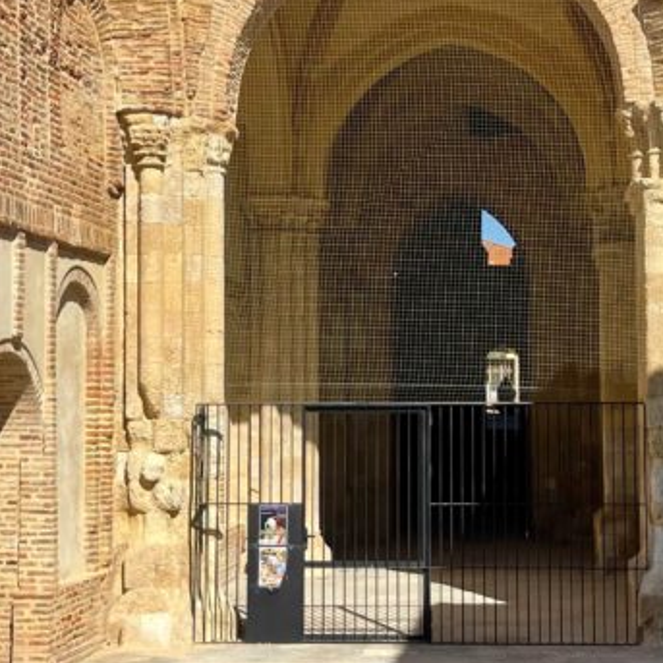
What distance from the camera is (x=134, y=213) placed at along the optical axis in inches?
560

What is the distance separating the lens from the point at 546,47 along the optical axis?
19.6 meters

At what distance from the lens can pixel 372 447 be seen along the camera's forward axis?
22.2 metres

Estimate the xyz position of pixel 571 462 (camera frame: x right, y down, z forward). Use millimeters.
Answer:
(3364, 1840, 22590)

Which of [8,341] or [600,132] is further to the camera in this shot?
[600,132]

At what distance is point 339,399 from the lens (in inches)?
833

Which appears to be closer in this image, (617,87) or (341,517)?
(617,87)

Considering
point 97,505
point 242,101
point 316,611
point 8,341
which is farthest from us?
point 242,101

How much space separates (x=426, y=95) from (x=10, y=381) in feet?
38.4

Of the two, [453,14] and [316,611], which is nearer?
[316,611]

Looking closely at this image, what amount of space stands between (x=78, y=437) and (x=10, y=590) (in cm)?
173

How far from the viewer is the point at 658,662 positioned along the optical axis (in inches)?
515

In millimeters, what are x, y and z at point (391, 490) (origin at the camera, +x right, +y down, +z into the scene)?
(846, 2240, 22726)

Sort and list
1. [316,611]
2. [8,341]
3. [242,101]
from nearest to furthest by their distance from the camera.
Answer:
[8,341] < [316,611] < [242,101]

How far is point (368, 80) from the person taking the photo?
67.6 ft

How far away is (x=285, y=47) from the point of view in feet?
64.3

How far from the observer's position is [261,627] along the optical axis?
46.9 ft

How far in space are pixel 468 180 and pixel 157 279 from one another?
1002cm

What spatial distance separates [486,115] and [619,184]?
4.33 metres

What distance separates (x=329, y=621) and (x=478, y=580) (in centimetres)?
354

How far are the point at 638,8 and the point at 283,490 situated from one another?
23.6ft

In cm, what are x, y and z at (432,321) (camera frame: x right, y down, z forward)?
(148, -15, 2353)

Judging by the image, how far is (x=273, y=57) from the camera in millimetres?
19371
